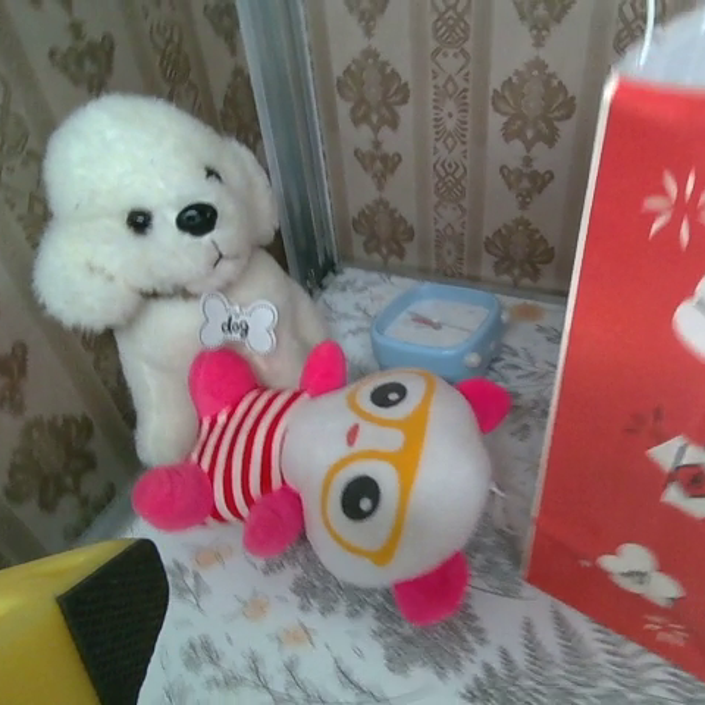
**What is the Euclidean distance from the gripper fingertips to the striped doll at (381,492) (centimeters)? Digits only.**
19.5

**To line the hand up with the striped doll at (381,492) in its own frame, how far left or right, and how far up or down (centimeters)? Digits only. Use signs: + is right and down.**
-2.6, 11.4

